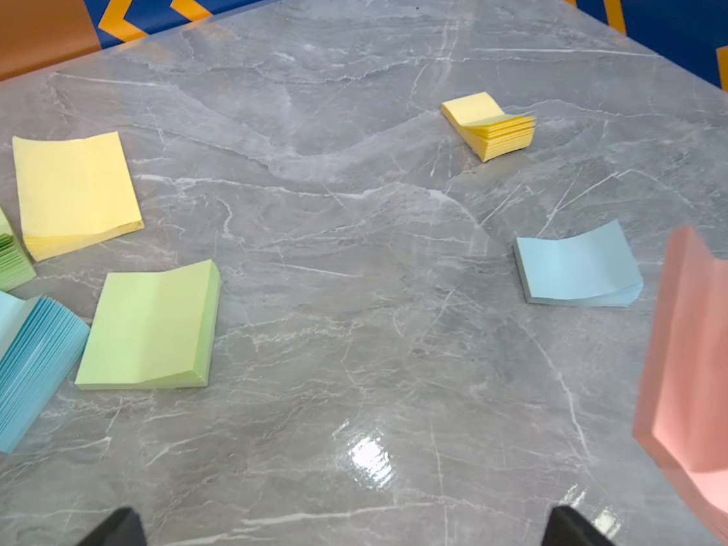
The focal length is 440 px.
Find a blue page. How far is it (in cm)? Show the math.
Position in the image: (583, 270)
Endpoints: (573, 237), (586, 305)
Size in the image = sqrt((586 - 573)^2 + (305 - 237)^2) = 69 px
Real size: about 5.3 cm
Depth = focal length * real size / size in the image = 440 * 5.3 / 69 = 33.8 cm
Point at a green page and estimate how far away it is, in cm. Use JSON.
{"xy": [150, 341], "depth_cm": 27.3}
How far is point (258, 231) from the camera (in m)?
0.340
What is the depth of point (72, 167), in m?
0.344
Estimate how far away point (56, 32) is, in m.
0.452
